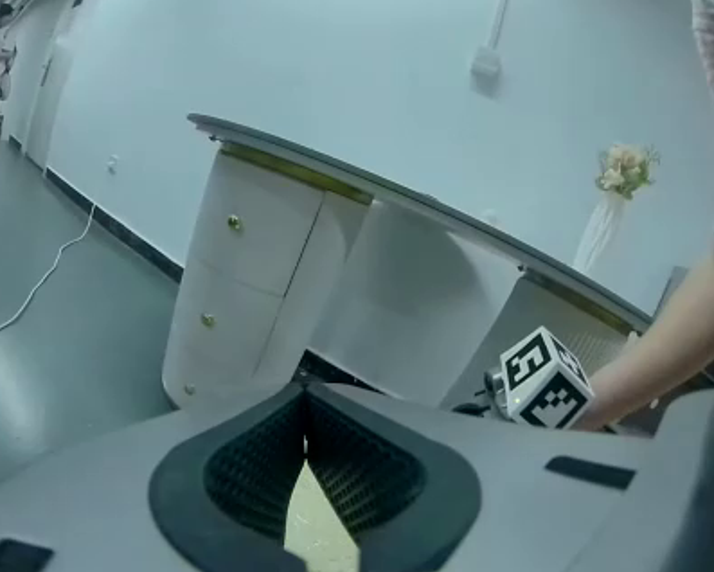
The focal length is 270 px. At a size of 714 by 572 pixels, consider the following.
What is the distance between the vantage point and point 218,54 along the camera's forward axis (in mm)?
880

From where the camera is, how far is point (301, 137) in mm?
922

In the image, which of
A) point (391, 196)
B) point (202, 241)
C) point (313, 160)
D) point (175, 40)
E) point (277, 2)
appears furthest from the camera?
point (175, 40)

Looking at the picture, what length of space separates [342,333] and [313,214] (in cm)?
64.8

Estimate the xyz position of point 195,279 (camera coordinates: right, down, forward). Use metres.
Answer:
(-0.347, -0.008, 0.521)

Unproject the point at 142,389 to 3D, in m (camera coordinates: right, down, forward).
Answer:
(-0.611, 0.328, 0.630)

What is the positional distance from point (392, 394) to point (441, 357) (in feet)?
0.802

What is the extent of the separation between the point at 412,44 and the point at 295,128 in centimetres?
54.9

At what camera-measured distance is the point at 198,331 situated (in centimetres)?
54.1

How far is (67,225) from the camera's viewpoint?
3.290 feet

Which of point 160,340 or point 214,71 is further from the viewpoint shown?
point 214,71

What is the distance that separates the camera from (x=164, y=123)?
998 millimetres

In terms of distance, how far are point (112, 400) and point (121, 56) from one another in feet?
6.583

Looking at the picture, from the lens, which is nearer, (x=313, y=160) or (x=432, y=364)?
(x=313, y=160)

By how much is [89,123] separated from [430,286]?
233.8 cm

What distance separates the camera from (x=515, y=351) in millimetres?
292

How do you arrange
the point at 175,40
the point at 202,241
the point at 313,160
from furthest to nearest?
the point at 175,40 > the point at 202,241 > the point at 313,160

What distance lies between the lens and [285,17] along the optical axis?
804mm

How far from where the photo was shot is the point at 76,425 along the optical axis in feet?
1.376

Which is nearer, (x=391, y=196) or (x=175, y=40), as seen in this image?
(x=391, y=196)

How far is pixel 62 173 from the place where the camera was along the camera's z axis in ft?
4.075

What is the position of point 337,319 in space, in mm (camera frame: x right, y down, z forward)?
(-74, 128, 1042)

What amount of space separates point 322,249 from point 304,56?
894 mm
